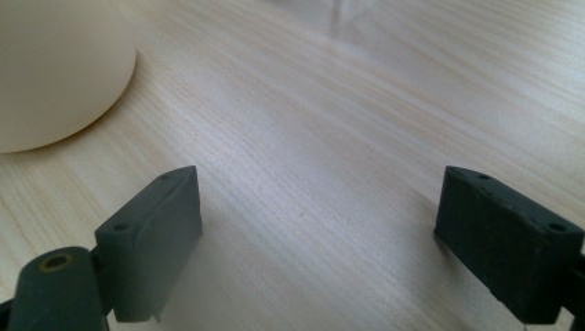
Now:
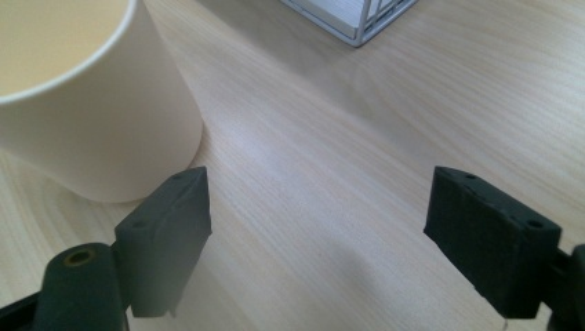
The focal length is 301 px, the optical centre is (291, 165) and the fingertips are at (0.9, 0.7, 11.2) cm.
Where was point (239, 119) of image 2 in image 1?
[189, 50]
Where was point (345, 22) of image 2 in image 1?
out of view
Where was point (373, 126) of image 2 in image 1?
[367, 52]
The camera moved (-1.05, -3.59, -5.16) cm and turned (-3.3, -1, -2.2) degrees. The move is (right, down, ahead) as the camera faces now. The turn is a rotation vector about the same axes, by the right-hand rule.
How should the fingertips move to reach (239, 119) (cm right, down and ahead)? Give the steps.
Same point in image 1: (189, 50)
Lens distortion: small
Corrected for the turn = (189, 50) rotated by (3.3, 1, 2.2) degrees = (197, 27)
Shift in y = 27 - 119 = -92 px
Pixels from centre = 27 - 165 = -138 px
Depth = (focal length · move down - pixels from centre · move ahead) / shift = (301 · (-3.59) - (-138) · (-5.16)) / (-92) = (-1080.59 - 712.08) / (-92) = -1792.67 / (-92) = 19.5 cm
Right of the camera = (x - centre x) · depth / focal length = (239 - 291) · 19.5 / 301 = -3.4 cm
Down from the camera = (y - centre y) · depth / focal length = (119 - 165) · 19.5 / 301 = -3.0 cm
Offset = (right, down, depth) - fingertips = (-3.4, -3.0, 19.5) - (0.9, 0.7, 11.2) = (-4.3, -3.7, 8.3) cm
Would the fingertips close on that exact spot? no
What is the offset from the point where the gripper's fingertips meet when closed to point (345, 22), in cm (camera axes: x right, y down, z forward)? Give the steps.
Same point in image 1: out of view, so can't triangulate
Depth by eye ≈ 20.7 cm
Right of the camera = (x - centre x) · depth / focal length = (345 - 291) · 20.7 / 301 = 3.7 cm
Down from the camera = (y - centre y) · depth / focal length = (22 - 165) · 20.7 / 301 = -9.8 cm
Offset = (right, down, depth) - fingertips = (3.7, -9.8, 20.7) - (0.9, 0.7, 11.2) = (2.8, -10.5, 9.5) cm
Would the fingertips close on that exact spot? no
